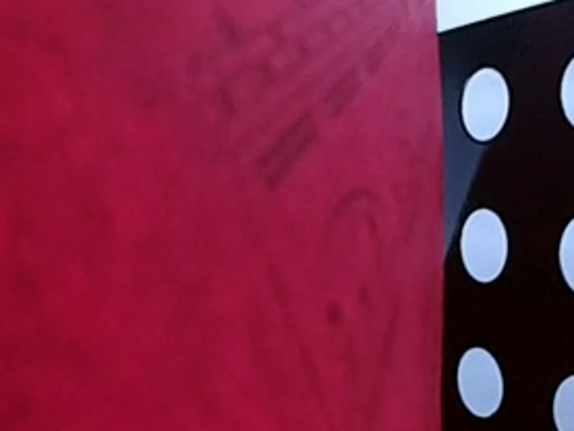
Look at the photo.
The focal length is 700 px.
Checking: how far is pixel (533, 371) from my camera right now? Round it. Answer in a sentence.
I'd estimate 0.19 m.
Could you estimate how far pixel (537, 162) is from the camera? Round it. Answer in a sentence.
I'd say 0.19 m.
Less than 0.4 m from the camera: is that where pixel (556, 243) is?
yes
